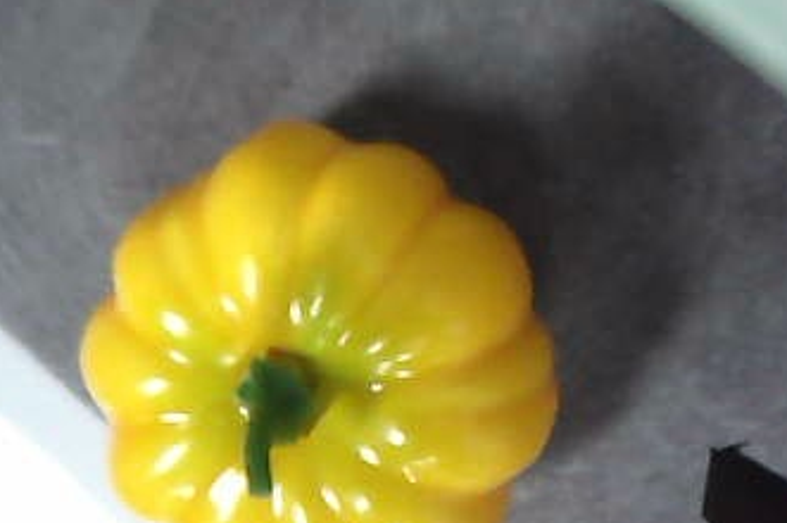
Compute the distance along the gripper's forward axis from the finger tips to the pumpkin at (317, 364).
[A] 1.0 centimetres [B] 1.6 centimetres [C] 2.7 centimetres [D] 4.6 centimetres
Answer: [D]
